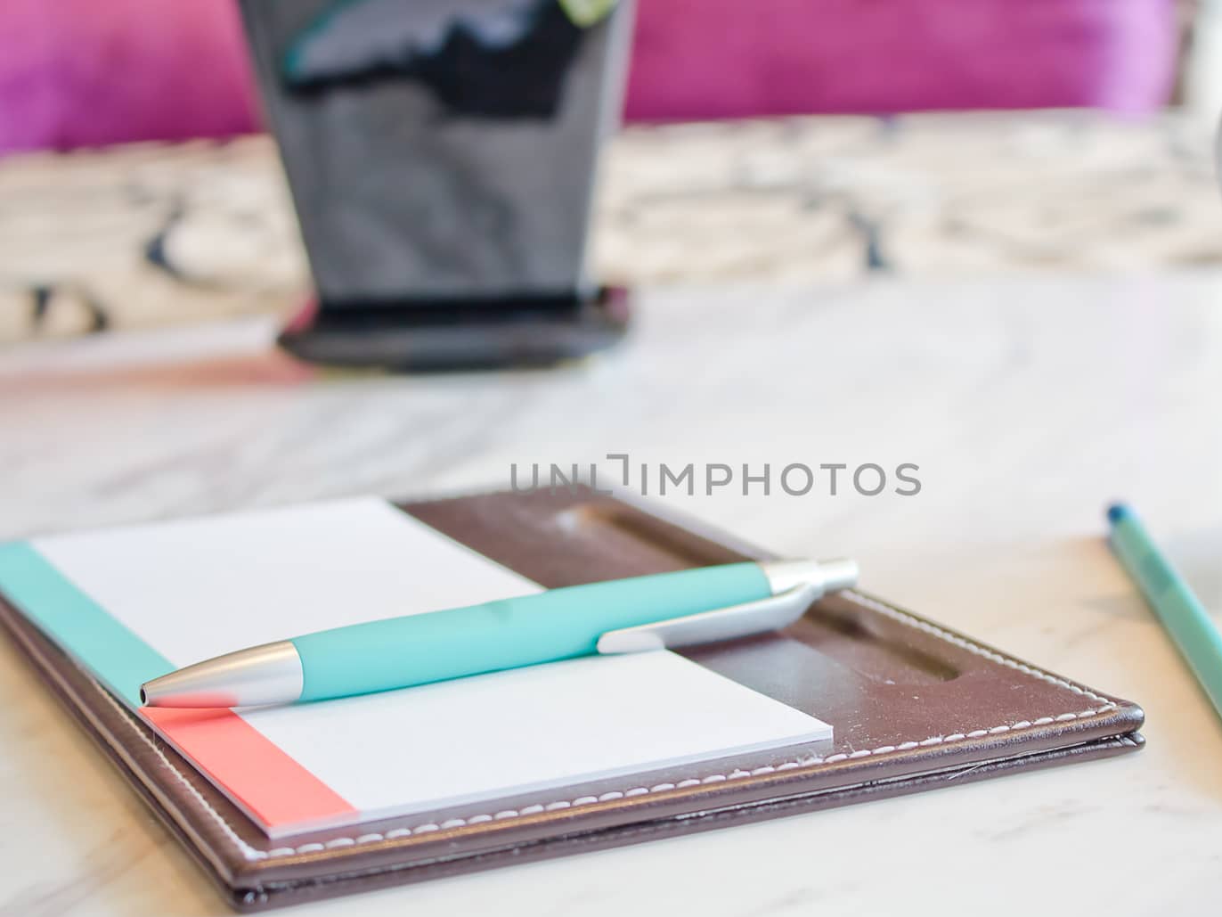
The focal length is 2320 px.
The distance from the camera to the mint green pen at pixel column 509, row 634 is 0.459 m.
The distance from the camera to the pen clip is 0.477 m.
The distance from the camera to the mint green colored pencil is 0.482 m.
